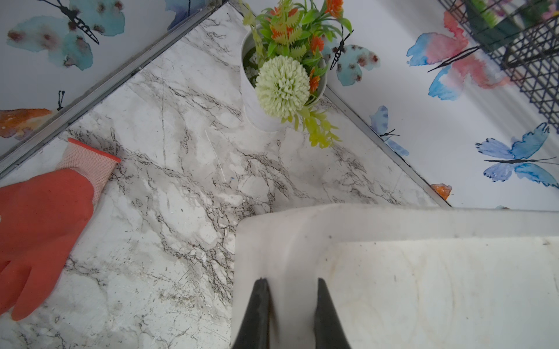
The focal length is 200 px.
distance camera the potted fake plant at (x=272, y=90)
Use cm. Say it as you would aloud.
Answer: twenty-two centimetres
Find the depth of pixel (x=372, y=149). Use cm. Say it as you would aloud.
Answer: forty-five centimetres
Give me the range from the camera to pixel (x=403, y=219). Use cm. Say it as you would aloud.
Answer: nine centimetres
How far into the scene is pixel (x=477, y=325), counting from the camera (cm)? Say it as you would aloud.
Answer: seventeen centimetres
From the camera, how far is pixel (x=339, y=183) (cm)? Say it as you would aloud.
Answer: forty-one centimetres
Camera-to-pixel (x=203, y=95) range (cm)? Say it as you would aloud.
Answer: thirty-five centimetres
